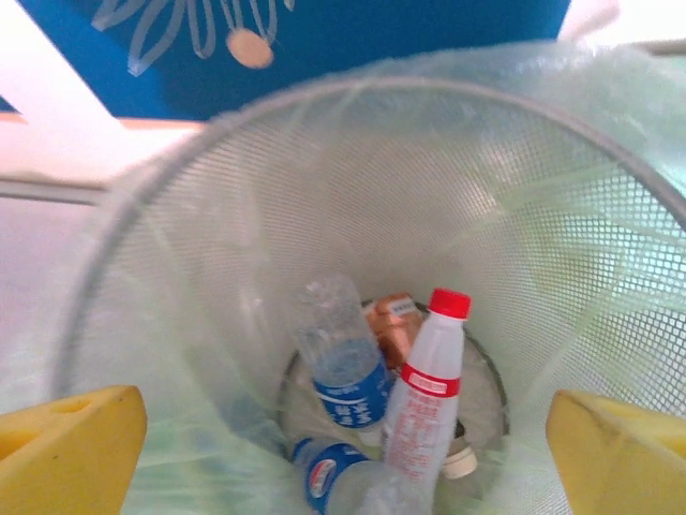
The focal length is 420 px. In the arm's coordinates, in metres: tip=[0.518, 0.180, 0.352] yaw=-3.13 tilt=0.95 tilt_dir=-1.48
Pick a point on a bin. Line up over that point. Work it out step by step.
Bin: at (214, 215)
Where the gripper would land: (381, 455)
Offset right in the image ≈ -0.077 m
Offset up in the image ≈ 0.106 m
Image right, in the arm's axes = (cos(yaw), sin(yaw)) = (cos(-3.13), sin(-3.13)) = (-1.000, -0.012)
Image up, in the arm's axes = (-sin(yaw), cos(yaw)) = (0.012, -1.000)
Move = offset right * image right + offset up * image up = -0.077 * (-1.000, -0.012) + 0.106 * (0.012, -1.000) = (0.078, -0.105) m
Target = tip + move = (0.518, 0.180) + (0.078, -0.105) = (0.596, 0.075) m
Distance to move = sqrt(0.078^2 + (-0.105)^2) = 0.131 m
Lined up before the move (within 0.02 m)? 0.131 >= 0.02, so no
